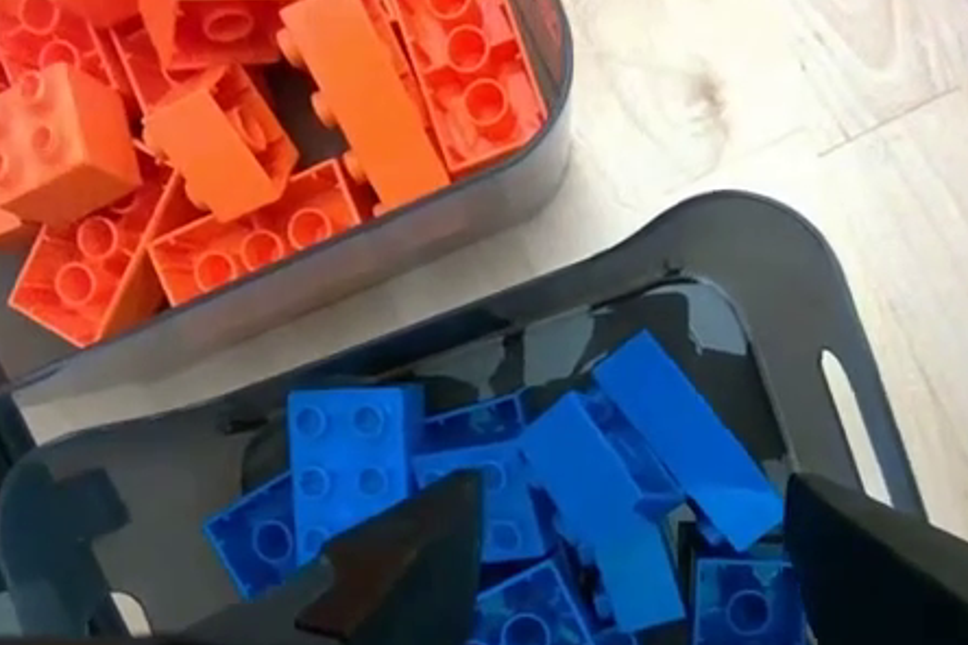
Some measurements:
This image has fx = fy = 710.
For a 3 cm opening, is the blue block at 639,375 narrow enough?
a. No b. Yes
b. Yes
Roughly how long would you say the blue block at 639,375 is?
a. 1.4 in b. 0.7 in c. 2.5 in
c. 2.5 in
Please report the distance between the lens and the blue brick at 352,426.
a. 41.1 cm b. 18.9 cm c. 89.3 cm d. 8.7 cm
b. 18.9 cm
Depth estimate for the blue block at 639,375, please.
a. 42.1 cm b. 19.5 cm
b. 19.5 cm
